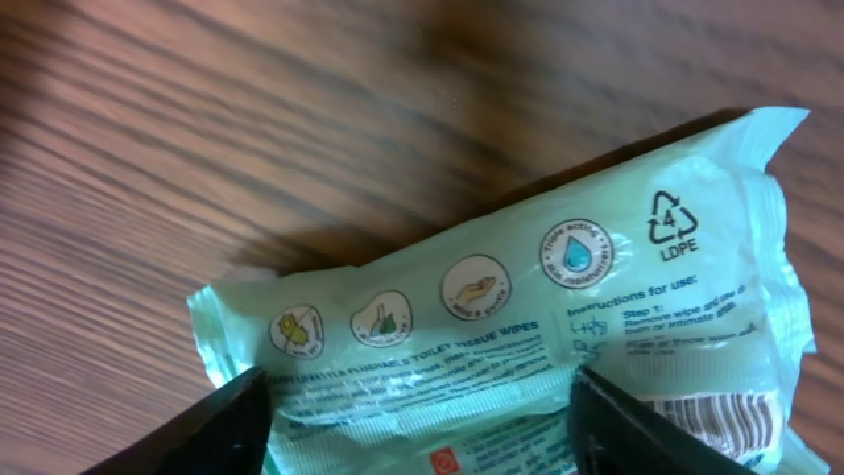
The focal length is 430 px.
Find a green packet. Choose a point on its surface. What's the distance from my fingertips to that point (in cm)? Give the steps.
Where the fingertips would meet: at (417, 392), depth ≈ 9.5 cm
Green packet: at (420, 348), depth ≈ 9.1 cm
Forward = object depth - fingertip depth = 9.1 - 9.5 = -0.4 cm
Right of the fingertips ≈ 0.1 cm
Down from the fingertips ≈ -1.1 cm
Total distance = √(forward² + right² + down²) = √((-0.4)² + 0.1² + (-1.1)²) = 1.2 cm
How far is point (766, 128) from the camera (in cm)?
8.3
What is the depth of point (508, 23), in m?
0.084
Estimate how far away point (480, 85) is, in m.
0.089
